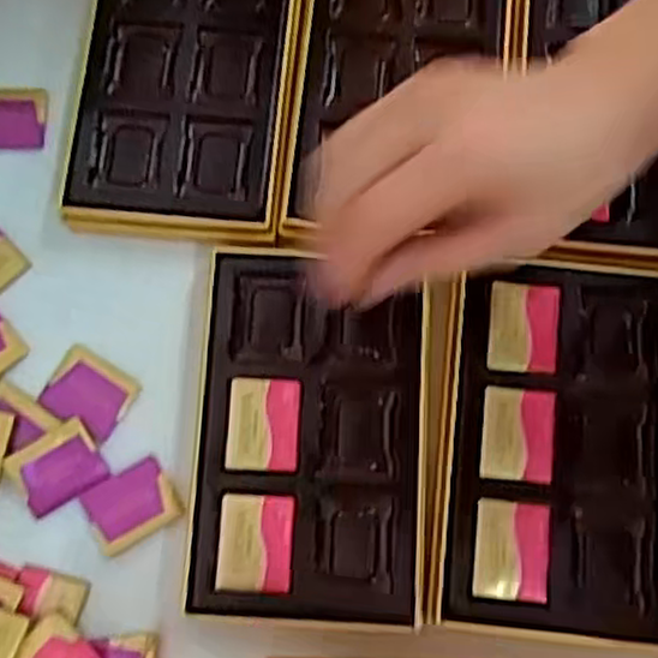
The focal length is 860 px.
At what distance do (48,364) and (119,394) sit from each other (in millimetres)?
38

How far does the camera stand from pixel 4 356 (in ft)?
1.370

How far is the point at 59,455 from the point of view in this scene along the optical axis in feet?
1.325

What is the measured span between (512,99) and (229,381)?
0.183 metres

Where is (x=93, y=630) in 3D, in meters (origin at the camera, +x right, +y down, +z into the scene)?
(-0.106, 0.135, 0.397)

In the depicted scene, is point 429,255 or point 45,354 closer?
point 429,255

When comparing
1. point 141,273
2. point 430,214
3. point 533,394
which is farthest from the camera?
point 141,273

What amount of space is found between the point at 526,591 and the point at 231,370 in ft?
0.527

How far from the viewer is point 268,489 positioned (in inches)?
15.02

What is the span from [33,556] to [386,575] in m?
0.163

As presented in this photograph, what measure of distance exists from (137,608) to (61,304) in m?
0.148

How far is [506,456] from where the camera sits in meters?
0.386

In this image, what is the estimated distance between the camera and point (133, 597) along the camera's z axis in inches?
15.91

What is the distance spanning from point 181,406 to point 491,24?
9.76 inches

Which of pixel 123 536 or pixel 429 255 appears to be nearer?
pixel 429 255

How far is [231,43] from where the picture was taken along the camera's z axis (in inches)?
16.75

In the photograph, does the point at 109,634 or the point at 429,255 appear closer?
the point at 429,255

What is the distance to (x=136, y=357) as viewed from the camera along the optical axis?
0.421 meters

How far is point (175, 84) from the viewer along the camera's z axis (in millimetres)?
428

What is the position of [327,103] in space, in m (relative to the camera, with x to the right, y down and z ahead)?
(-0.001, -0.112, 0.423)

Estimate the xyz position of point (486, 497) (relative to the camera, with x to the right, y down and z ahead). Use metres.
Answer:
(0.069, 0.073, 0.380)

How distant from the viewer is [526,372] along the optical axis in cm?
38.9

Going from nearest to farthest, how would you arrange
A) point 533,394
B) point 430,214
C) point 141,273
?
point 430,214, point 533,394, point 141,273
